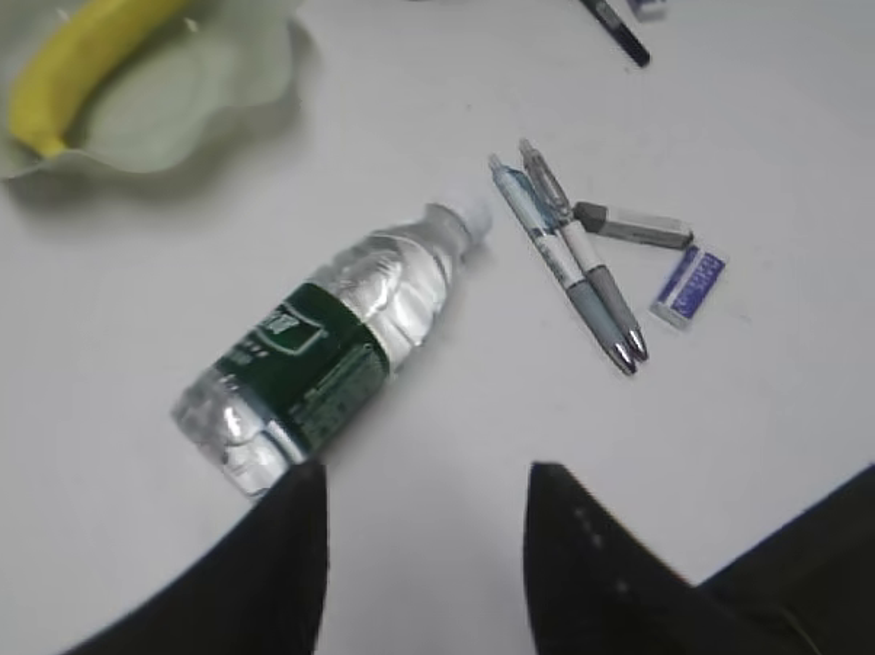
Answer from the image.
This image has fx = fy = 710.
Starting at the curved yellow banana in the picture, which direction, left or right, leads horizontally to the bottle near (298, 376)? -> Right
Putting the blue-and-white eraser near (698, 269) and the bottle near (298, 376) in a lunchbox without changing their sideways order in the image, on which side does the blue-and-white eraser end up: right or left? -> Right
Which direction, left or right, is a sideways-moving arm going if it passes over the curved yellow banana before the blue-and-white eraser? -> Right
